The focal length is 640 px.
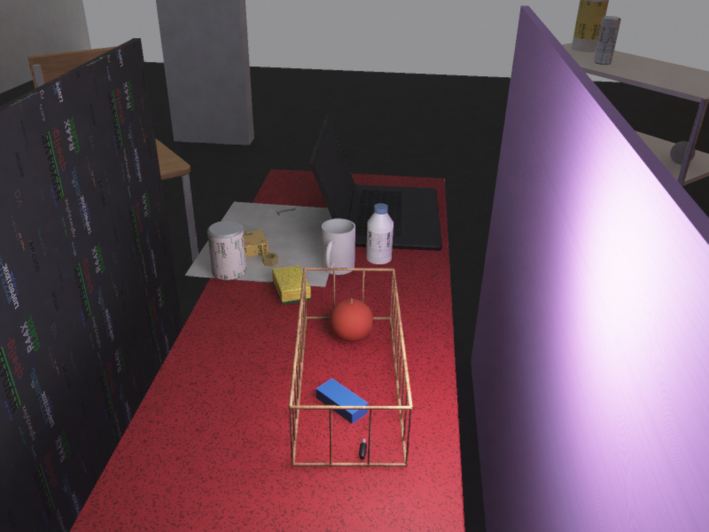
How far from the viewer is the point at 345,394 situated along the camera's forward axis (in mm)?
1051

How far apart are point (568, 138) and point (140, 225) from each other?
1.266m

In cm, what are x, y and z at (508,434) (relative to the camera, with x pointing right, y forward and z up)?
(34.1, 142.5, -37.2)

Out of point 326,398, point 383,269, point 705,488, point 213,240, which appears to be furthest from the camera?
point 213,240

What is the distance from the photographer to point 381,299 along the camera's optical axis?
1.332 m

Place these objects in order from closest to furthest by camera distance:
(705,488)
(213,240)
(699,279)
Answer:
(705,488) < (699,279) < (213,240)

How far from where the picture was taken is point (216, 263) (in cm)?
135.7

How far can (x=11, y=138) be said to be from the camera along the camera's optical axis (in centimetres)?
123.6

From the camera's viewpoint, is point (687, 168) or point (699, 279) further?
point (687, 168)

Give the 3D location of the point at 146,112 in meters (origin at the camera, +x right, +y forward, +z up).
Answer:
(-0.599, 1.853, 0.443)

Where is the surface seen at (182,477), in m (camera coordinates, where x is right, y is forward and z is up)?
(-0.248, 0.924, -0.304)

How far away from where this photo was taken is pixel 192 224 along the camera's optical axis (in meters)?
2.630

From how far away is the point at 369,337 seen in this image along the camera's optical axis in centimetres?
121.8

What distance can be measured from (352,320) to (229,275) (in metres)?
0.343

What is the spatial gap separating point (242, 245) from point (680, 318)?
3.089ft

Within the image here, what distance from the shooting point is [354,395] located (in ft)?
3.442

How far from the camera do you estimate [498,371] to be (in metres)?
1.617

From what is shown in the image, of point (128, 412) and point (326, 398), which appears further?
point (128, 412)

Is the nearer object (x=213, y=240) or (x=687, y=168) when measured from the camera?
(x=213, y=240)

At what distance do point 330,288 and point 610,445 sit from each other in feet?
2.364

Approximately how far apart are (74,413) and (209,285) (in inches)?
20.35

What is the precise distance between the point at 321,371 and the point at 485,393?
0.840m

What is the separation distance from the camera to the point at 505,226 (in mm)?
1657
